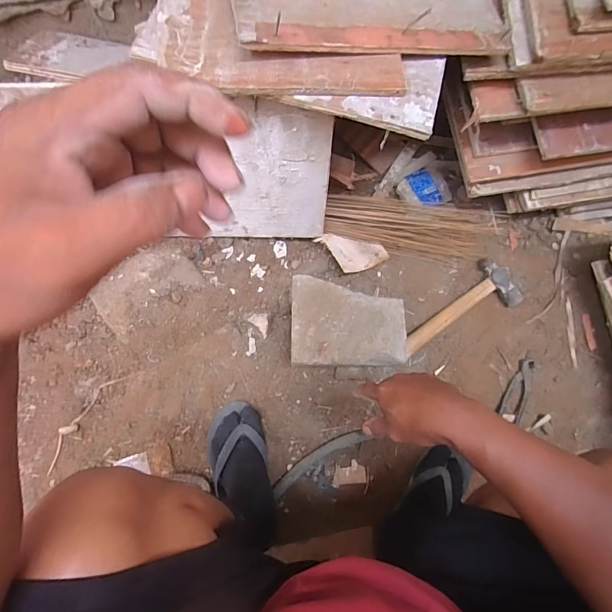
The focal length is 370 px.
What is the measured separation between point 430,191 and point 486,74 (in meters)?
0.282

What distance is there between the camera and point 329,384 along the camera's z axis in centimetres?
76.3

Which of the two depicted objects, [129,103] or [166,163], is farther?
[166,163]

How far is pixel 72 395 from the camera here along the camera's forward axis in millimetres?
723

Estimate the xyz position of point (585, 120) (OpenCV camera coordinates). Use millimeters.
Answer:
(502, -333, 671)

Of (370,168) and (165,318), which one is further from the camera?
(370,168)

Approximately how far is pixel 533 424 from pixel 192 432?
2.280 ft

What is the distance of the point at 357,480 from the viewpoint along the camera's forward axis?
0.743m

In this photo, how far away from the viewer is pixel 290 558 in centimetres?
69.1

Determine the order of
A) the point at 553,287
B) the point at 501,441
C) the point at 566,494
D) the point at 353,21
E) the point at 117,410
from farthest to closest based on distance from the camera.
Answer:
the point at 553,287 > the point at 117,410 > the point at 353,21 > the point at 501,441 > the point at 566,494

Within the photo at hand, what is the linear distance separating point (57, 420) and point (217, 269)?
41.9 centimetres

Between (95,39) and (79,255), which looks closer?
(79,255)

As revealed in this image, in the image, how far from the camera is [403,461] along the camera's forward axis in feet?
2.464

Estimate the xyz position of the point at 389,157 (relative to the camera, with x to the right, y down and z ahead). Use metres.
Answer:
(0.195, -0.350, 0.879)

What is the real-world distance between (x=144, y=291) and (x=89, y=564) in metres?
0.578

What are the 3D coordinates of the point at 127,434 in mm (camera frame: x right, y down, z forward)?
(-343, 248, 720)

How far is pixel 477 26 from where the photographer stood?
564 mm

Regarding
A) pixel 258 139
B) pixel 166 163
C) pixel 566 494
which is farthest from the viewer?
pixel 258 139

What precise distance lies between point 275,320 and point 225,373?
0.478 ft

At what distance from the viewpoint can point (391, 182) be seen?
0.871 metres

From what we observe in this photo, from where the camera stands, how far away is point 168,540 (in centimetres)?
29.8

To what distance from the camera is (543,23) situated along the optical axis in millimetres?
565

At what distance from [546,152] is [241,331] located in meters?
0.652
